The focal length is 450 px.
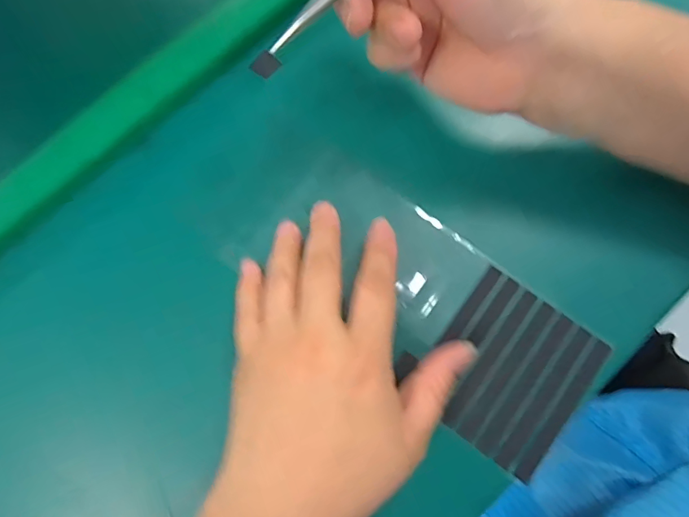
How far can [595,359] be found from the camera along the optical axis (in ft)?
0.854

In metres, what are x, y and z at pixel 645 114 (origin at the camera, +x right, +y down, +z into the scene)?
(0.138, -0.066, 0.208)

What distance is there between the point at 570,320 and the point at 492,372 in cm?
5.4

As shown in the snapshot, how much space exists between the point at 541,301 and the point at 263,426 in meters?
0.172

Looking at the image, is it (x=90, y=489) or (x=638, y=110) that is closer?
(x=638, y=110)

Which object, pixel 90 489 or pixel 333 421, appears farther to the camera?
pixel 90 489

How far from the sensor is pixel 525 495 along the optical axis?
0.967 ft

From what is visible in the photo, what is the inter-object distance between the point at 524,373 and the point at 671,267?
109 millimetres

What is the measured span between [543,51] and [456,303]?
139mm

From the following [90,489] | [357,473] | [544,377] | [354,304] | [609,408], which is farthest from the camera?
[90,489]

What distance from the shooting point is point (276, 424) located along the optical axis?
0.636 ft

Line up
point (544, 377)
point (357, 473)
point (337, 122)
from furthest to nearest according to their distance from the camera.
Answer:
point (337, 122) → point (544, 377) → point (357, 473)

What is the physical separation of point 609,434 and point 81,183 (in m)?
0.386

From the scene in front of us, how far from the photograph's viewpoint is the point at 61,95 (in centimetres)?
155.6

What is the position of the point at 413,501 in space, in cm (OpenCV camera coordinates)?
(3.8, 13.6, 25.2)

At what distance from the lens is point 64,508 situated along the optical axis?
0.729 meters

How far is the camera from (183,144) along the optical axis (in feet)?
0.939

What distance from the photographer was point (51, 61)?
1483 mm

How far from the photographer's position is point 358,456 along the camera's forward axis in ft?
0.619

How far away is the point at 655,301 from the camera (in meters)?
0.268

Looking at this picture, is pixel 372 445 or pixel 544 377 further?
pixel 544 377

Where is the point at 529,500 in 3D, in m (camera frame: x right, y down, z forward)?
(0.119, 0.157, 0.292)

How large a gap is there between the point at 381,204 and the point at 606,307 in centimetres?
14.5
